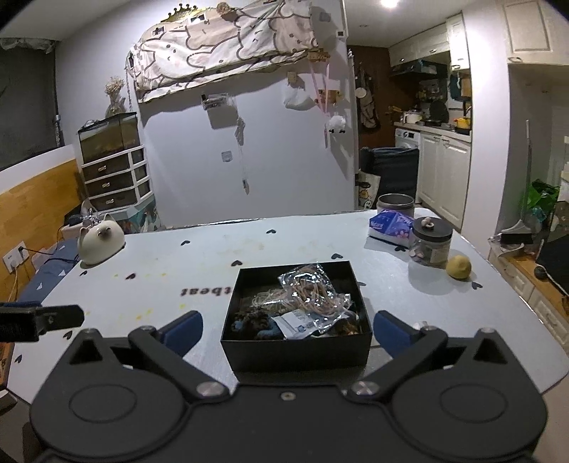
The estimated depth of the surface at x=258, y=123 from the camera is 124.3 cm.
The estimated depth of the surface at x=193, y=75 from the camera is 105.5 cm.
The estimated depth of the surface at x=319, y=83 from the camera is 113.2 cm.
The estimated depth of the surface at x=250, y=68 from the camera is 106.7 cm.
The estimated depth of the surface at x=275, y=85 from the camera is 114.4 cm.
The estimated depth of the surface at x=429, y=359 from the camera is 6.7 cm.
